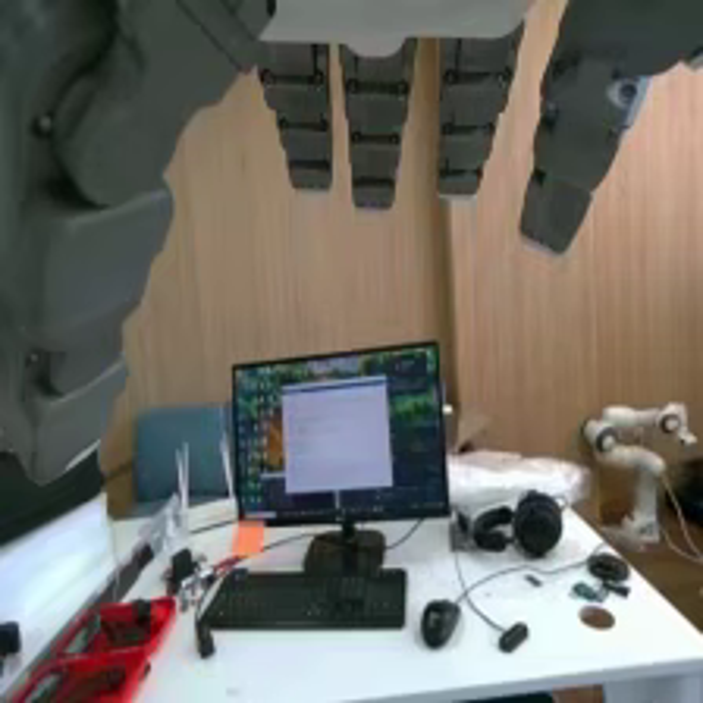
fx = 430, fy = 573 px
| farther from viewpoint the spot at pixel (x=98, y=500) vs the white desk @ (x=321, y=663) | The spot at pixel (x=98, y=500) |
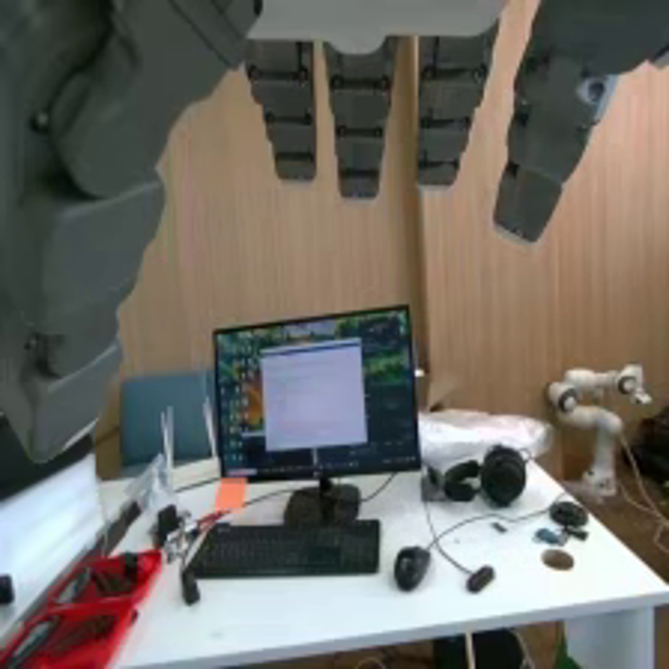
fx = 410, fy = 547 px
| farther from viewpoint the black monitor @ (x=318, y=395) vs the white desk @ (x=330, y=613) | The black monitor |
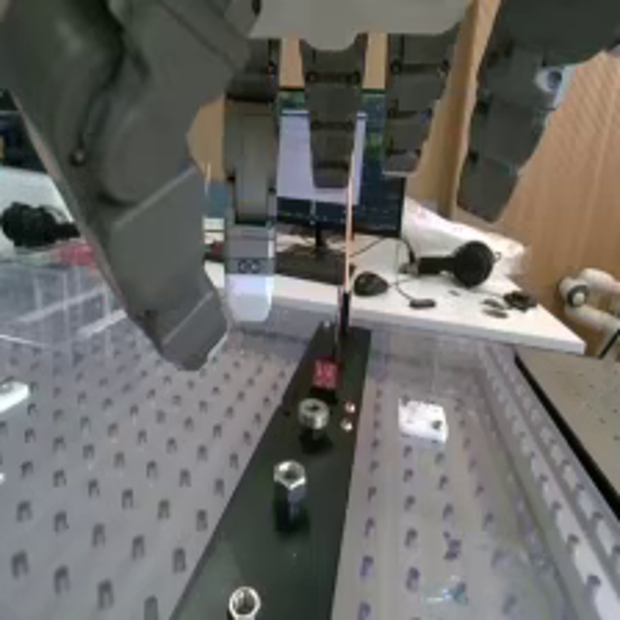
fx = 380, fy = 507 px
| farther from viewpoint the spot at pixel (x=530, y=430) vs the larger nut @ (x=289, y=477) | The spot at pixel (x=530, y=430) |
